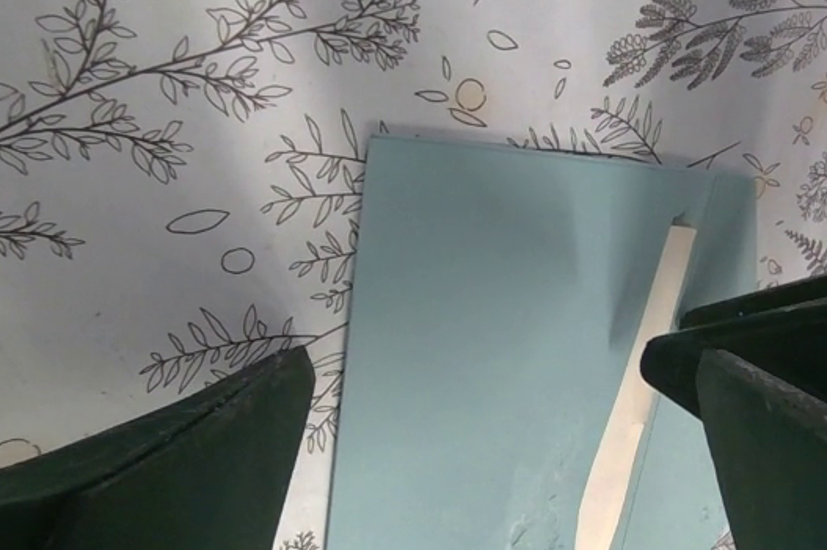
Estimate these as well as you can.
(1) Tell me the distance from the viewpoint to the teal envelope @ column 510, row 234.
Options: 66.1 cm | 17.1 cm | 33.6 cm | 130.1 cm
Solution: 17.1 cm
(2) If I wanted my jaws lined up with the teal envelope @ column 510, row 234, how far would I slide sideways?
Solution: right by 0.3 cm
